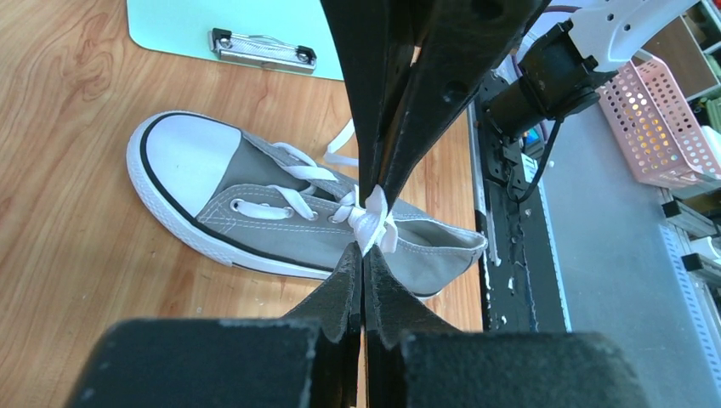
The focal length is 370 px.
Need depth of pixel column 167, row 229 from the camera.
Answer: The depth is 0.241 m.
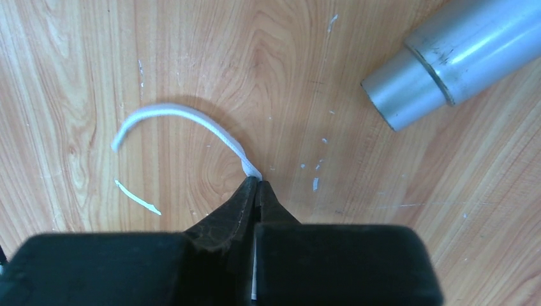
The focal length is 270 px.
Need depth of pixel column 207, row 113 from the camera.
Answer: The depth is 0.133 m.
